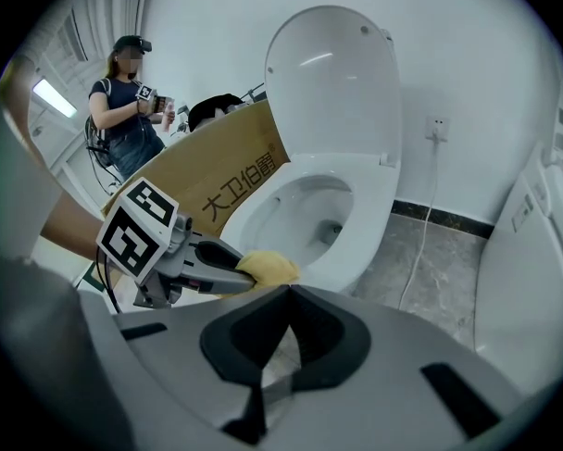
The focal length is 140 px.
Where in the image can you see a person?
(130, 105)

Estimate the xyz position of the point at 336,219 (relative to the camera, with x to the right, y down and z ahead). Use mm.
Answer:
(187, -21, 454)

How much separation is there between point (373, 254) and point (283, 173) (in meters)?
0.348

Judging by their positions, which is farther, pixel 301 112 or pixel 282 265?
pixel 301 112

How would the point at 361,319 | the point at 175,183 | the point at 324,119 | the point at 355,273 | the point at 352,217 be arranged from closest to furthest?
the point at 361,319
the point at 355,273
the point at 352,217
the point at 324,119
the point at 175,183

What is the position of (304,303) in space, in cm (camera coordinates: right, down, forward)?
(1.4, 5.1, 8.5)

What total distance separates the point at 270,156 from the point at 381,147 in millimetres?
408

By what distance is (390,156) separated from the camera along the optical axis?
0.841ft

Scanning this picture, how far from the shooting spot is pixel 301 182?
1.370ft

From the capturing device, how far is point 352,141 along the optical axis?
296 millimetres

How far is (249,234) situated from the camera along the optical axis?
0.363 metres

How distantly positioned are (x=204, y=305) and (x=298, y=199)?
44.3 cm

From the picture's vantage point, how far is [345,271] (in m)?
0.176

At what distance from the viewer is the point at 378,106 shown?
196 millimetres

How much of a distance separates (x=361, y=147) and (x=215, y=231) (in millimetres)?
512

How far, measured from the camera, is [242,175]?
1.569 ft

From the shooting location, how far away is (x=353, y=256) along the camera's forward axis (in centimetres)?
18.4

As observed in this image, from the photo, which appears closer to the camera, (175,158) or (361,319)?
(361,319)
